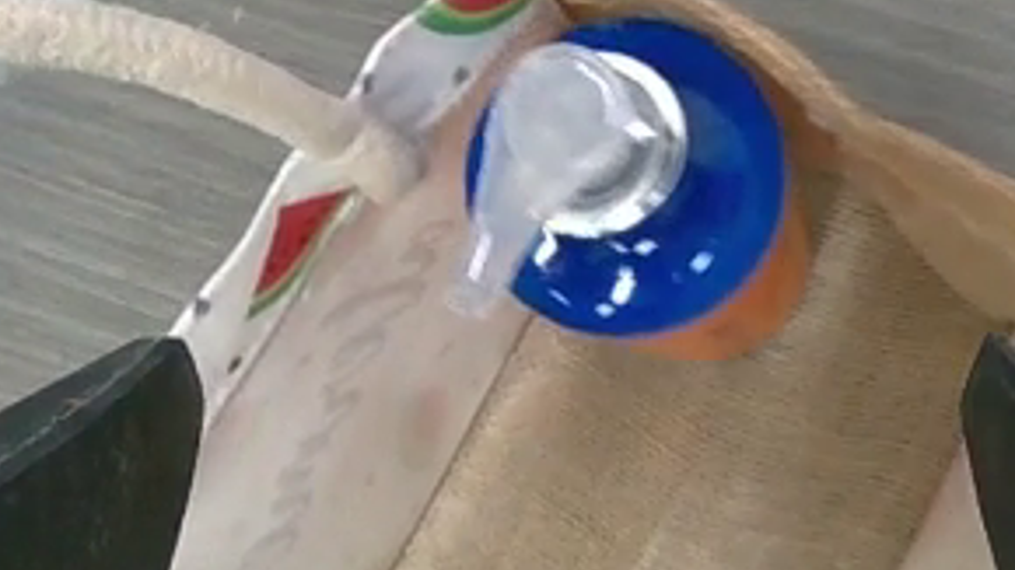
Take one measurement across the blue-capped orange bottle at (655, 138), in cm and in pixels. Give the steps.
True size ≈ 5.5 cm
Opposite edges: (611, 338), (681, 24)
Size in pixels = √((681 - 611)² + (338 - 24)²) = 322 px
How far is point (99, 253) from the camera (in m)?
0.396
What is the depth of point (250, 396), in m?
0.258
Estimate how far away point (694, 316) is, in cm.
23.2
